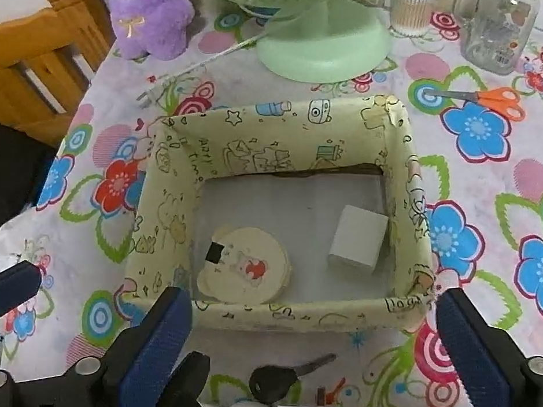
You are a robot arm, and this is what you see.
In image pixels, stepping by dx = x of the black key at x=272, y=382 minus x of the purple plush at x=150, y=8 moves you which way, left or right? Return JSON.

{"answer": "right"}

If the purple plush at x=150, y=8 shifted slightly left in the frame, would the horizontal distance between the purple plush at x=150, y=8 and the white plug cube at x=359, y=236 shrink? Return JSON.

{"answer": "no"}

If you ran np.fliplr on the photo, which side would the white plug cube at x=359, y=236 appear on, left or right? Return JSON.

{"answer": "left"}

Were both items moved onto the same ray from the camera without changing their distances, which would be the occluder, the purple plush at x=150, y=8 or the black key at x=272, y=382? Return JSON.

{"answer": "the black key"}

Is it correct to say that the purple plush at x=150, y=8 sits farther from the camera than the black key at x=272, y=382? Return JSON.

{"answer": "yes"}

